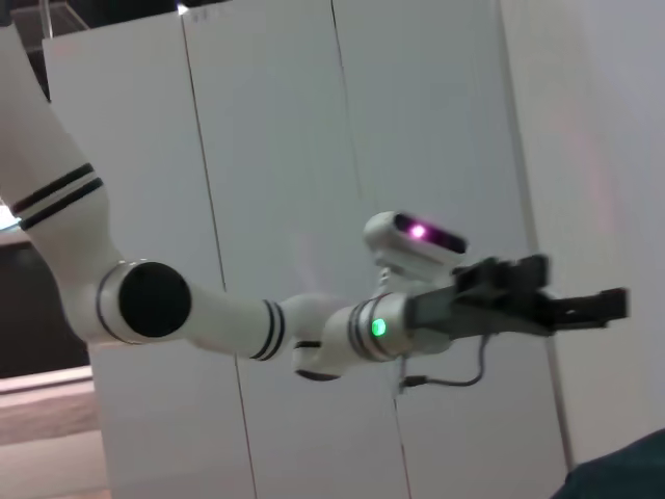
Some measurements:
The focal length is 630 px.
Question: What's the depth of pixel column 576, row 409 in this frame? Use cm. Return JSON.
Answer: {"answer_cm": 141.5}

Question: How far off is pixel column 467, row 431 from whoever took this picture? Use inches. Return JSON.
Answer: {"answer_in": 59.9}

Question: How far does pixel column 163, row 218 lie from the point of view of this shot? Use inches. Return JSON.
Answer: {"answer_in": 63.7}

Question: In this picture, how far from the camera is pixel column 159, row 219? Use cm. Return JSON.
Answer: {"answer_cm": 161.8}

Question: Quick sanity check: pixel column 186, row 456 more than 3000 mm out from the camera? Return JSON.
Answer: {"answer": false}

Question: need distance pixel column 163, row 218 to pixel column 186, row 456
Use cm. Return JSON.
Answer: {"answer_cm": 60.0}

